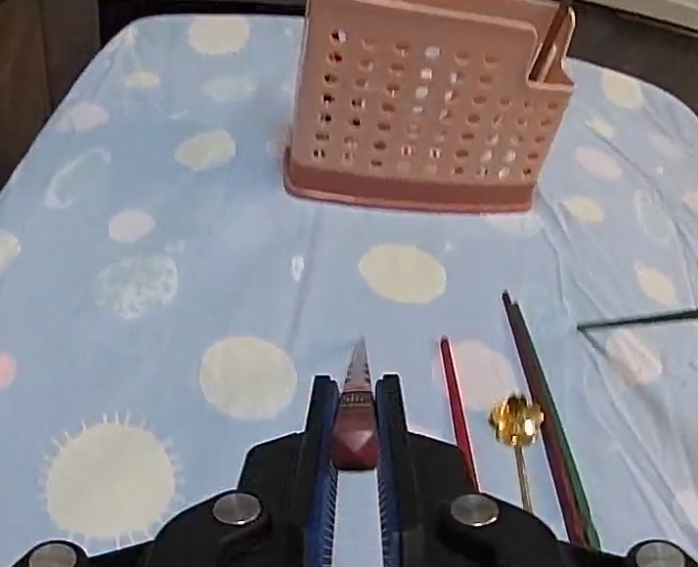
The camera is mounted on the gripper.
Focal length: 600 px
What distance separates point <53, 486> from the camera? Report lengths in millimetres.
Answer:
237mm
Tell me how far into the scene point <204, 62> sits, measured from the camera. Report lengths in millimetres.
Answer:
522mm
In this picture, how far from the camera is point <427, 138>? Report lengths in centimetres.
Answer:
37.7cm
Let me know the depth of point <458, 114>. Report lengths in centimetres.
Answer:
36.5cm
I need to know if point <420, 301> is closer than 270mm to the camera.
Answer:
no
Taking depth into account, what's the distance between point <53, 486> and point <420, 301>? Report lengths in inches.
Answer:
8.9in
